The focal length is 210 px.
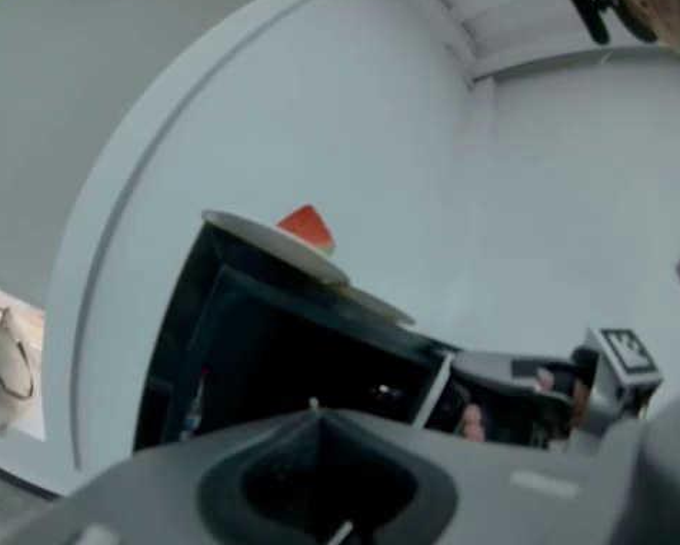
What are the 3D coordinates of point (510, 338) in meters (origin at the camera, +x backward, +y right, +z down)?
(-0.545, 0.517, 0.179)

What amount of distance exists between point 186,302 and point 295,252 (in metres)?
0.075

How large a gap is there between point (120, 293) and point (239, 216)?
0.446 metres

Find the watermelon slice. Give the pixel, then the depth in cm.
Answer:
(306, 226), 19.6 cm

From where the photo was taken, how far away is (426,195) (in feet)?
2.551

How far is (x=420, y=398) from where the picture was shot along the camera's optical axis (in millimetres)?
299

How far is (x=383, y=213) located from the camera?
0.664m

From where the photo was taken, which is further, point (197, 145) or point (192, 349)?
point (197, 145)

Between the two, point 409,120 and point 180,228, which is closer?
point 180,228

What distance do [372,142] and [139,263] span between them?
0.702 meters

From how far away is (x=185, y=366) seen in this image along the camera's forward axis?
0.356 feet

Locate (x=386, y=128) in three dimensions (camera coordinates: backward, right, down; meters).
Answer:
(-0.670, 0.160, -0.485)

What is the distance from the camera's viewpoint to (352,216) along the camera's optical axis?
23.79 inches

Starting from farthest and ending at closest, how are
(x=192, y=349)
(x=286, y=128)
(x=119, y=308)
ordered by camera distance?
(x=286, y=128)
(x=119, y=308)
(x=192, y=349)

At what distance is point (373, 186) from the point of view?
0.641m

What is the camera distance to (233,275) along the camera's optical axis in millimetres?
126

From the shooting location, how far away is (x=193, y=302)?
0.112 m

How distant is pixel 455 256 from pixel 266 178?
2.332 ft
